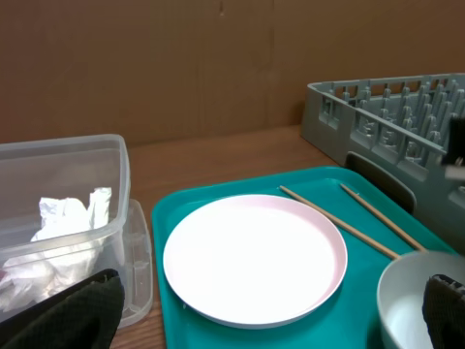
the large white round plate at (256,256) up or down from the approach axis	down
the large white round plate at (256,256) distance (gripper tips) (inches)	9.8
